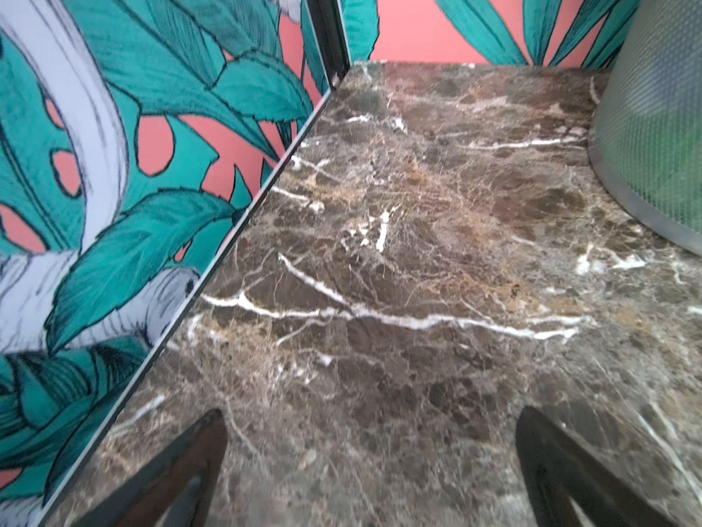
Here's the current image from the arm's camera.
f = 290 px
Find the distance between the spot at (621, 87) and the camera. About 193 mm
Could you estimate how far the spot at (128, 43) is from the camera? About 223 mm
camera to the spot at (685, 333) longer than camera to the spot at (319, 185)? No
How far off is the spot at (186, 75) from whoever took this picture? About 265 mm
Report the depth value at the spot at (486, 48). About 354 mm
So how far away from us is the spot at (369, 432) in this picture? About 182 mm
